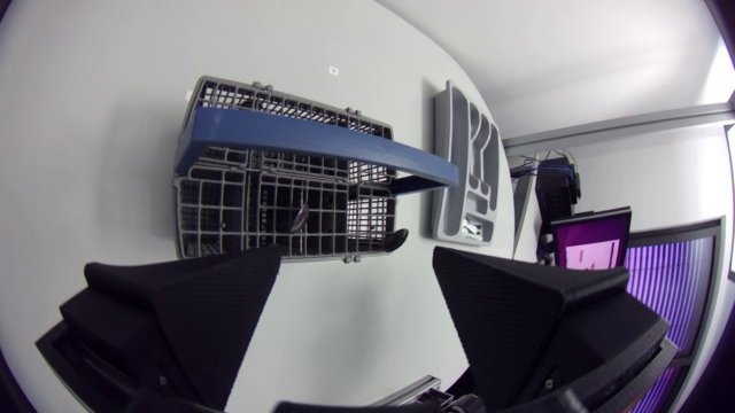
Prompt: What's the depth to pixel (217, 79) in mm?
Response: 180 millimeters

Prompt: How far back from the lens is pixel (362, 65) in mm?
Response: 450 millimeters

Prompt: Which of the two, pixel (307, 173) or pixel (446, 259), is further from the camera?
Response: Pixel (307, 173)

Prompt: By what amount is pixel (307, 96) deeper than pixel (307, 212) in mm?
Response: 152 millimeters

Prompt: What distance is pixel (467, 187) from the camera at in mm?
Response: 549 millimeters

